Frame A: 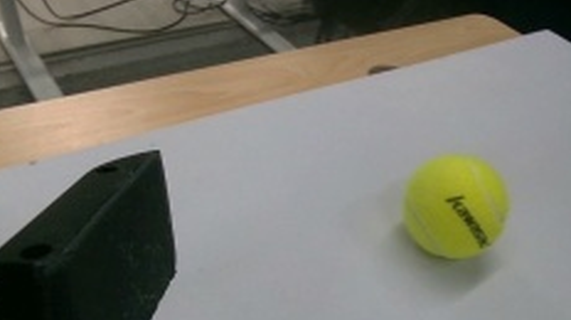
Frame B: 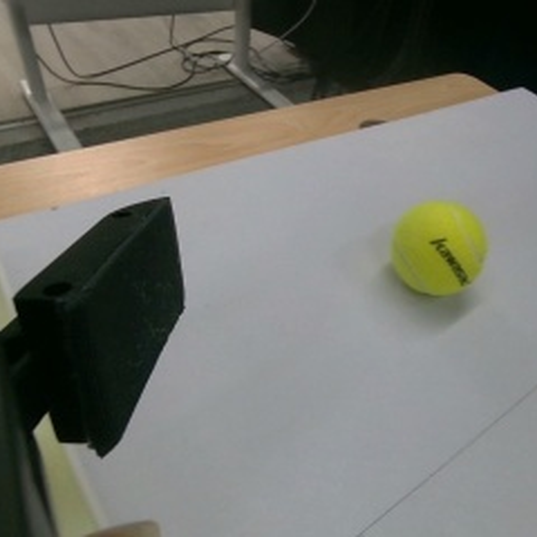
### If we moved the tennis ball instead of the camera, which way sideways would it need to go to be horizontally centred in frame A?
Left

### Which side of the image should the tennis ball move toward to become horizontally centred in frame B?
Left

